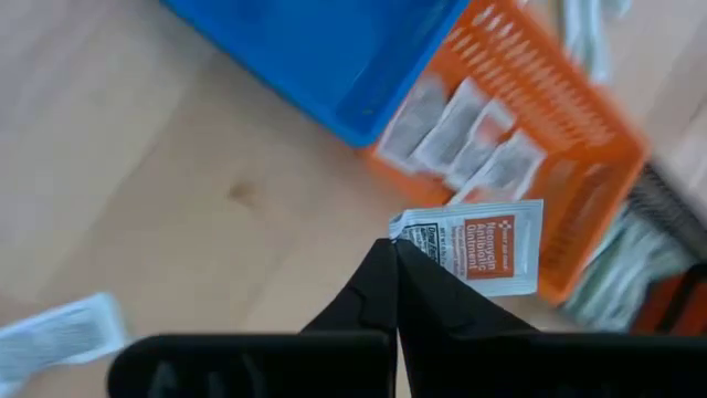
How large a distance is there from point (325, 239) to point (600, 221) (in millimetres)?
165

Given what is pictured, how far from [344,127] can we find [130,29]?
4.74 inches

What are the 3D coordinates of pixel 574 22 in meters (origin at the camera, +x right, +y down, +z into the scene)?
(0.160, -0.126, 0.254)

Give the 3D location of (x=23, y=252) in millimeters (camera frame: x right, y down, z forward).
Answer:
(-158, 26, 172)

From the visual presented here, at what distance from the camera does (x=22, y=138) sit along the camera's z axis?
6.58 inches

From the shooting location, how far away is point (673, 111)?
30.1 cm

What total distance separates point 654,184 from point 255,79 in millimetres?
262

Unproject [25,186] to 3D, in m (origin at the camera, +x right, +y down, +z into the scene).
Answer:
(-0.155, -0.006, 0.169)

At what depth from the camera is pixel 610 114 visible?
0.672 feet

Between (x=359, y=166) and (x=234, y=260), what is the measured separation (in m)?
0.092

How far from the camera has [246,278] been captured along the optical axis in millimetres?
207

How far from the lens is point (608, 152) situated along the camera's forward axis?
0.227m

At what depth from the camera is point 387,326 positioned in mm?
60

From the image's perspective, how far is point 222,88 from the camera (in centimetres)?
19.2

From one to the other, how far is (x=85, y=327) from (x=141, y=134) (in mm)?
103

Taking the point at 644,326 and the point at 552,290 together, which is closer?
the point at 552,290

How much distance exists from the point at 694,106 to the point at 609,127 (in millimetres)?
175

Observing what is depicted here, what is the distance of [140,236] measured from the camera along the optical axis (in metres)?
0.187

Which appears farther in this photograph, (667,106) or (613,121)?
(667,106)

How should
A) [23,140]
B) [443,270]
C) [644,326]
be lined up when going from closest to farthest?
[443,270] → [23,140] → [644,326]

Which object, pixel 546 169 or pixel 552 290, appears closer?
pixel 552 290

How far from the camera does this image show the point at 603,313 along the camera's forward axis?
0.931 feet

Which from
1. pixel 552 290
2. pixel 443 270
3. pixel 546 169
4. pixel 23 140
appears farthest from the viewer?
pixel 546 169
